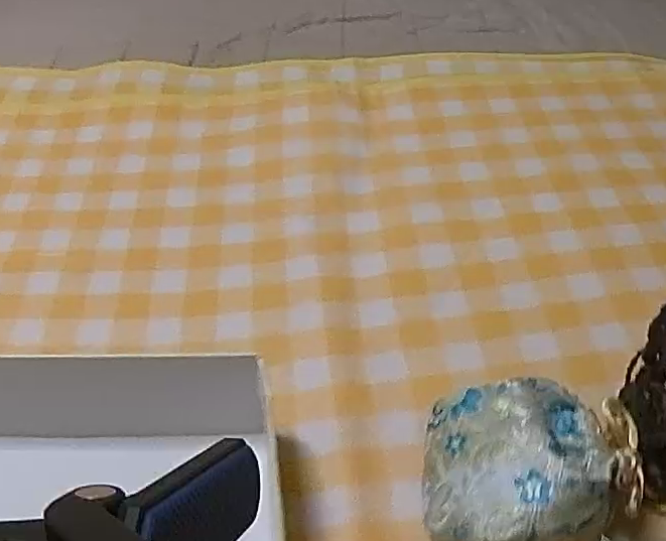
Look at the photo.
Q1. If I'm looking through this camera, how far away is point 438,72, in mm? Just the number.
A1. 585

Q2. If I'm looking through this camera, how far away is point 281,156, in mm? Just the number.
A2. 509

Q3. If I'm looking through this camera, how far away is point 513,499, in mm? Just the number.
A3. 259

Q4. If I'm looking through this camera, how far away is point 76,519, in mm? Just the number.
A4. 92

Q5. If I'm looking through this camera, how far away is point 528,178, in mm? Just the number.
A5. 480

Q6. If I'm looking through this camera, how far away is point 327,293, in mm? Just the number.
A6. 414

